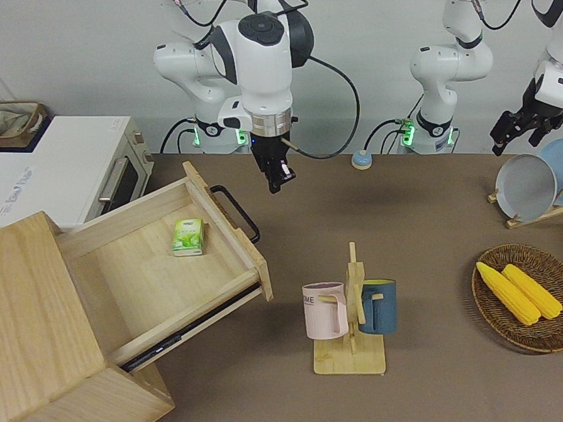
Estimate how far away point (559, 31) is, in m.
0.599
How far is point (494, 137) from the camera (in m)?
0.742
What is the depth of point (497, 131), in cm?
74.0
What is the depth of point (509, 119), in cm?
70.0
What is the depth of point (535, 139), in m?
0.799
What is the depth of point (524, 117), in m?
0.705
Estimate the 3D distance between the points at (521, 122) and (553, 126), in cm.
10.8
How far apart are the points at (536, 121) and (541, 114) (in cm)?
3.2
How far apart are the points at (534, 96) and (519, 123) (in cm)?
5.9
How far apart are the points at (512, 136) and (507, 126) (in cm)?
4.2
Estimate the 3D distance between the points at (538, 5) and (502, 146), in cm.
24.3
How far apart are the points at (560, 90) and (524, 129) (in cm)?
12.6
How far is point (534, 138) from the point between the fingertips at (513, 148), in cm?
4.6
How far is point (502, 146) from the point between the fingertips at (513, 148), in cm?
5.8
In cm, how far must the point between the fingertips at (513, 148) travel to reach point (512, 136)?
7.0
